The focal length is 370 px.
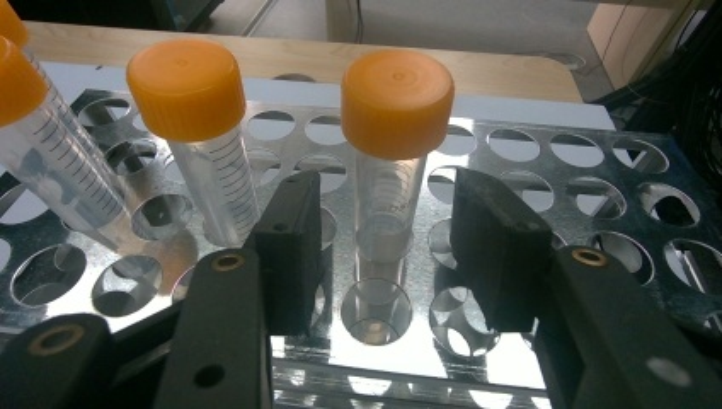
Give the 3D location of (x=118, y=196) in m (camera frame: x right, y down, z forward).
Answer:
(-0.077, -0.002, 0.116)

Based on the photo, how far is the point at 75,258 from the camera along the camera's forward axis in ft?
0.357

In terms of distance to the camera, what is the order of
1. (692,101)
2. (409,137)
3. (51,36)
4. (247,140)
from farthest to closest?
1. (692,101)
2. (51,36)
3. (247,140)
4. (409,137)

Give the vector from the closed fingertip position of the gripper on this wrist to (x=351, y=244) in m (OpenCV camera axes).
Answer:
(-0.011, 0.005, -0.002)

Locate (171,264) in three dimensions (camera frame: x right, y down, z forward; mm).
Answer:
(-55, 17, 106)

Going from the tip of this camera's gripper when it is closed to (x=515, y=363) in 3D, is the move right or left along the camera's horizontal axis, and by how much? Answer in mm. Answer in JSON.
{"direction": "right", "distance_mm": 29}

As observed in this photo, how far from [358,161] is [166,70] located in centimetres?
4.1

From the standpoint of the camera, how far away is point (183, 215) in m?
0.116

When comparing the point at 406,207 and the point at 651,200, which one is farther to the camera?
the point at 651,200

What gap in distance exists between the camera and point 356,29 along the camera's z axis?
1503 mm

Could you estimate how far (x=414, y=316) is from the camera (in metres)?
0.097

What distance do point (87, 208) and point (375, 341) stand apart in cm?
9.0

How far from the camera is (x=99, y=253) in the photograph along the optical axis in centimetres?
10.8

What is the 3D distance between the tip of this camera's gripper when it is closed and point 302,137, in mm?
52

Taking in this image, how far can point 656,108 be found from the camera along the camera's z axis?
1089 mm

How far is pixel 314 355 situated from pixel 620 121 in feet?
5.318

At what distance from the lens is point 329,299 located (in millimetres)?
100

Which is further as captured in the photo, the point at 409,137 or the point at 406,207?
the point at 406,207

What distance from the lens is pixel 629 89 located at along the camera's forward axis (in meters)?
1.101

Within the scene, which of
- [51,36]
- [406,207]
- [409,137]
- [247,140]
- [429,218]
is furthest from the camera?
[51,36]

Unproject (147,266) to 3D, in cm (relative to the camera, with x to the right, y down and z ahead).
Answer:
(-6.1, 1.8, 10.6)

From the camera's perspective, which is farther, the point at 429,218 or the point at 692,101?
the point at 692,101

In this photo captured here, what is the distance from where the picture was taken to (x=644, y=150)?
145 millimetres

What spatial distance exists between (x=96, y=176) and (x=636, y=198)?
0.170m

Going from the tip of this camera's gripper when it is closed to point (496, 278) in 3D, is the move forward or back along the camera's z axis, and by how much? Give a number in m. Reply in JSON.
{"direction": "back", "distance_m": 0.037}

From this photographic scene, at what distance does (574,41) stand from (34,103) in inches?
82.56

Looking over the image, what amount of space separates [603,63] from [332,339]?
194.3 cm
